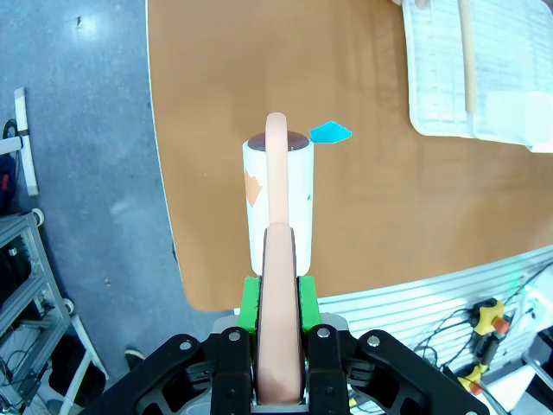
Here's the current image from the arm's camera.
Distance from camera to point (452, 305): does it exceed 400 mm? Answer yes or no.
yes
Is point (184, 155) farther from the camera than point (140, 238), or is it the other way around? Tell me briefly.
Point (140, 238), by depth.
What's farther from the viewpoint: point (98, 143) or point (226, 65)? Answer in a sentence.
The more distant is point (98, 143).
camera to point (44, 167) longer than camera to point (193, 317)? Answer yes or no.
no
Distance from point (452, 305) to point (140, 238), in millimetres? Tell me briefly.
Just about 1221 mm.
